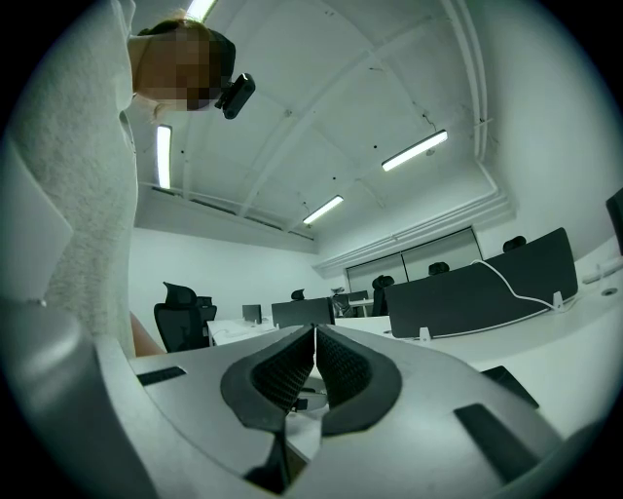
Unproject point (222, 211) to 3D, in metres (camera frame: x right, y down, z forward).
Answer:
(-2.327, -0.974, 3.362)

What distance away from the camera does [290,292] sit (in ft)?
12.263

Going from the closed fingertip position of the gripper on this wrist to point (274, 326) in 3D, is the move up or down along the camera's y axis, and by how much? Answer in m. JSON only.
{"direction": "down", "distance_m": 0.694}

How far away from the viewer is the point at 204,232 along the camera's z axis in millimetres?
2822

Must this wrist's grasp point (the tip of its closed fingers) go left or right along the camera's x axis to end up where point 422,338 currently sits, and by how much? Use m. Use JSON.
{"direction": "right", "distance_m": 0.433}

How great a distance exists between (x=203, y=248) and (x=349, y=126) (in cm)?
362.0

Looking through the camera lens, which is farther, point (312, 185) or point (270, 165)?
point (312, 185)

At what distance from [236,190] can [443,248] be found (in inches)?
192.59

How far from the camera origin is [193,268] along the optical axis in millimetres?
2443

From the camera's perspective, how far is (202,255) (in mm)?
2651

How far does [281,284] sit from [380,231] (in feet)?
9.431

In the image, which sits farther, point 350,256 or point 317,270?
point 317,270

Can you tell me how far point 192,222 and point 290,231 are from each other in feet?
8.831

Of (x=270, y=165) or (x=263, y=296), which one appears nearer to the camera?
(x=270, y=165)

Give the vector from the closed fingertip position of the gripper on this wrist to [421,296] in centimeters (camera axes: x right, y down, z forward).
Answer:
(43.4, 13.5, 38.2)

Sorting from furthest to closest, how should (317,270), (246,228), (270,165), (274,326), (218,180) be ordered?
1. (317,270)
2. (246,228)
3. (218,180)
4. (270,165)
5. (274,326)

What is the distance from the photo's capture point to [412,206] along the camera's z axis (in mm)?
3048

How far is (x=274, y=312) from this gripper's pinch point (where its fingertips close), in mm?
1392

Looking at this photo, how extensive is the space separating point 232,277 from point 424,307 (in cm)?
329.4

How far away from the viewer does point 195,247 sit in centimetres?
259.0

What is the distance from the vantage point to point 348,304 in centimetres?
323.8

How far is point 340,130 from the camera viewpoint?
204.7 cm

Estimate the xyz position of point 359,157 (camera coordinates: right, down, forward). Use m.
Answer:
(0.910, -1.802, 2.555)

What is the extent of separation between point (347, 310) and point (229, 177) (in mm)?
3913

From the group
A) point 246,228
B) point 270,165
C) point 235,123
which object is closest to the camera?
point 235,123

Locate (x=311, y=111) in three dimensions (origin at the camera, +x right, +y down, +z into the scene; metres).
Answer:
(-0.032, -1.891, 1.590)

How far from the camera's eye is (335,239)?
4.594 metres
